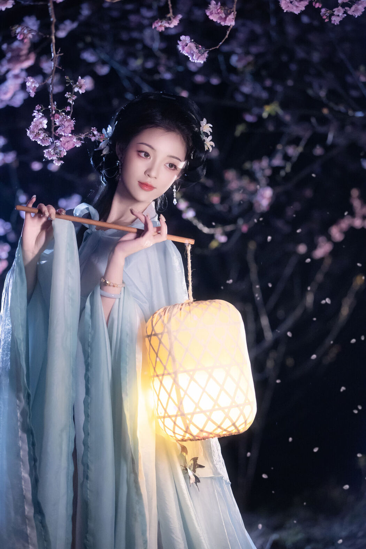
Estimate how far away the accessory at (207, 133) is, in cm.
306.0
